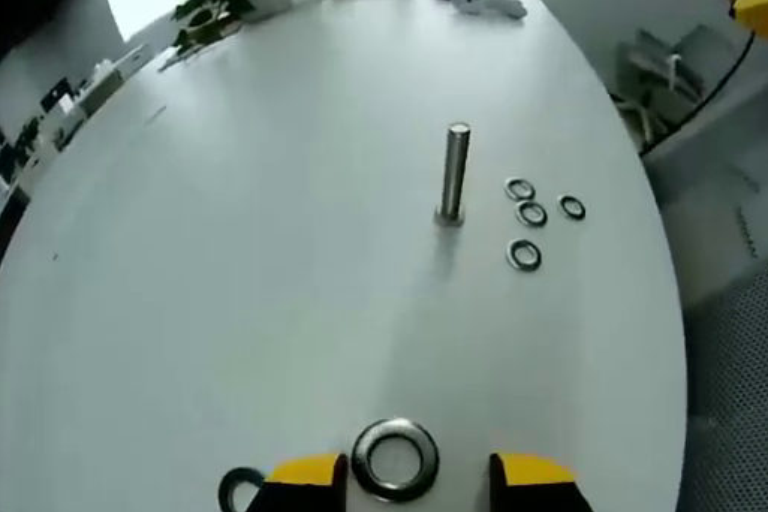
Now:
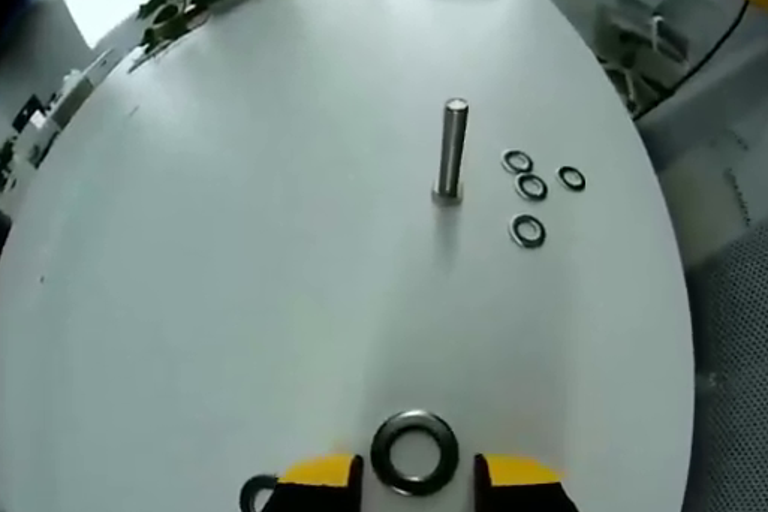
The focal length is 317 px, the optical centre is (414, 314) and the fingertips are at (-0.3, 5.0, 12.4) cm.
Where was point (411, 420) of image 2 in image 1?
[392, 429]
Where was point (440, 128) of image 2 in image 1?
[444, 150]
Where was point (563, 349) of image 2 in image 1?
[554, 371]
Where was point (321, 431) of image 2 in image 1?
[309, 432]
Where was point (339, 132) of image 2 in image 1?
[353, 150]
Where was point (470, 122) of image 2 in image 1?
[472, 145]
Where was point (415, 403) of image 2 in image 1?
[402, 412]
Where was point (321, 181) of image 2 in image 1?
[331, 195]
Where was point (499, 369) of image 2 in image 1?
[487, 385]
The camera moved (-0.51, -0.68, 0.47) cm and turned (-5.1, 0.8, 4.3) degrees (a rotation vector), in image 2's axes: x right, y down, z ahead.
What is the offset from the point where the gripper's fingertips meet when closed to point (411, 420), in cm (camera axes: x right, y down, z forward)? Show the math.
Match in image 1: (392, 429)
Lens distortion: small
Without the rotation = (392, 429) rotated by (5.1, -0.8, -4.3) degrees = (396, 400)
Shift in y = 400 - 420 = -20 px
Pixels from centre = 400 - 314 = 86 px
Depth = (focal length * move down - pixels from centre * move ahead) / shift = (317 * (-0.68) - 86 * 0.47) / (-20) = (-215.56 - 40.42) / (-20) = -255.98 / (-20) = 12.8 cm
Right of the camera = (x - centre x) * depth / focal length = (411 - 414) * 12.8 / 317 = -0.1 cm
Down from the camera = (y - centre y) * depth / focal length = (420 - 314) * 12.8 / 317 = 4.3 cm
Offset = (right, down, depth) - fingertips = (-0.1, 4.3, 12.8) - (-0.3, 5.0, 12.4) = (0.2, -0.7, 0.4) cm
Is that point where the fingertips would close? yes
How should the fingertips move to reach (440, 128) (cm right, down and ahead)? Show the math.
Match in image 1: (444, 150)
Lens distortion: too large to triangulate
Depth by eye ~ 17.9 cm
Right of the camera ~ 1.7 cm
Down from the camera ~ -12.1 cm
Offset = (right, down, depth) - fingertips = (1.7, -12.1, 17.9) - (-0.3, 5.0, 12.4) = (2.0, -17.1, 5.5) cm
Is that point where the fingertips would close? no
